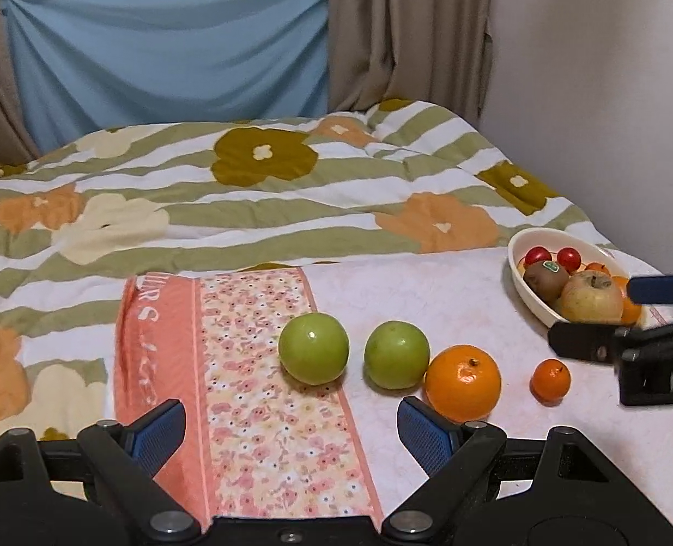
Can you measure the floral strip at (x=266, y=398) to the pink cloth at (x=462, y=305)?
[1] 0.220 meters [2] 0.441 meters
1
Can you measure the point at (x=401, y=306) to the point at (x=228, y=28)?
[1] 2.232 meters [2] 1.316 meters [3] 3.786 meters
2
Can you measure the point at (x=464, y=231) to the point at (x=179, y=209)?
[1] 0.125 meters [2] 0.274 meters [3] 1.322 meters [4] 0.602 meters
4
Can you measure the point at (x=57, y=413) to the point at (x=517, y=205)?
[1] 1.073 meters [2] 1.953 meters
1
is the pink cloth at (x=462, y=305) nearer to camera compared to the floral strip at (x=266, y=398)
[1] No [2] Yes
1
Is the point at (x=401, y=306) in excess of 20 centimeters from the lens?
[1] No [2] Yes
2
